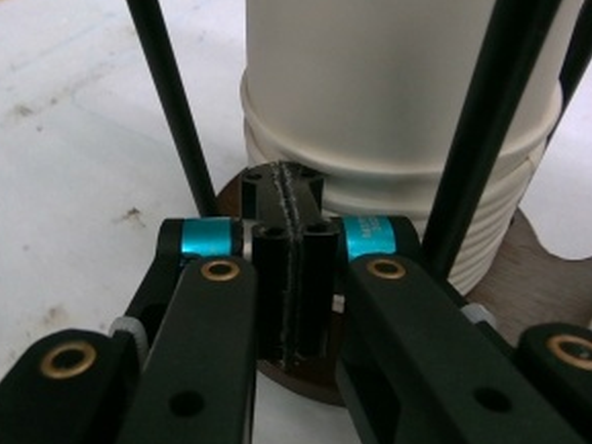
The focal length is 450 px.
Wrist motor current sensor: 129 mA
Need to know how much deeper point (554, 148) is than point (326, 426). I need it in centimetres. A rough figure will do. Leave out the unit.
7
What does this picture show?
A black robot gripper with its fingers together is in front of a white, ribbed, rounded container, with black rods and a brown surface nearby.
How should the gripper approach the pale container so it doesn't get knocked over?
Slowly, avoiding the nearby rods.
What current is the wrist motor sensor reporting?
129 mA
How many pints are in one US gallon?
8 pints
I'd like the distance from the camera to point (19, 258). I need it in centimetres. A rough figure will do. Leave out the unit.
16
